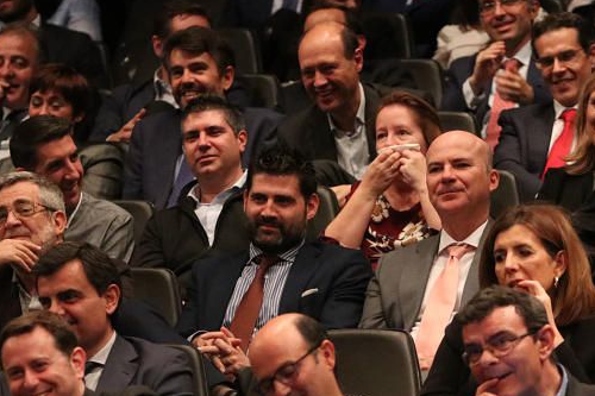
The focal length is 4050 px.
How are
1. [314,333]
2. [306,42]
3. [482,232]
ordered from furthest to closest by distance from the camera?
[306,42] > [482,232] > [314,333]

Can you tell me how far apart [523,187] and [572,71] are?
718 millimetres

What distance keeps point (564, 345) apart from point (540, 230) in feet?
1.50

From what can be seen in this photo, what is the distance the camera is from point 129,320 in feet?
31.4

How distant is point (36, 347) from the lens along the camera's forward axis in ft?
28.1

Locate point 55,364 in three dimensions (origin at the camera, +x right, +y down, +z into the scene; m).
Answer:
(-0.51, 0.35, 8.54)

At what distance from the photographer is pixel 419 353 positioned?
967cm

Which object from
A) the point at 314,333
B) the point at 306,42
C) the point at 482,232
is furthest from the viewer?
the point at 306,42

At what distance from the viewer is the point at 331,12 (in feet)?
42.0

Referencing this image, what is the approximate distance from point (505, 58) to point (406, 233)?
7.19ft

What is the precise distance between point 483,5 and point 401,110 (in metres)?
1.81

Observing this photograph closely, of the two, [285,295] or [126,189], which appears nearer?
[285,295]

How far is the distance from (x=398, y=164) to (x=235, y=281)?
55 cm

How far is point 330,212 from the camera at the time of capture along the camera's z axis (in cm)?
1094

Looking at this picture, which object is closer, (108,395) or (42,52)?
(108,395)

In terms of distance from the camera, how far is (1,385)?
915 centimetres

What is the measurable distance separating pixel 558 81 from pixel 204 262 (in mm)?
1589

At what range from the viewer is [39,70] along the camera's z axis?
12830 millimetres

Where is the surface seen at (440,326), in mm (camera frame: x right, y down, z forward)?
(345, 309, 9731)

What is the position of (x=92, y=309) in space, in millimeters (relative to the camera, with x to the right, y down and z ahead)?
(-467, 255, 9211)

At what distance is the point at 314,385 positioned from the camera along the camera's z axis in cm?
823

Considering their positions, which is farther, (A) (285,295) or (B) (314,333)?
(A) (285,295)

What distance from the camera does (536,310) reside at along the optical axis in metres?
8.08
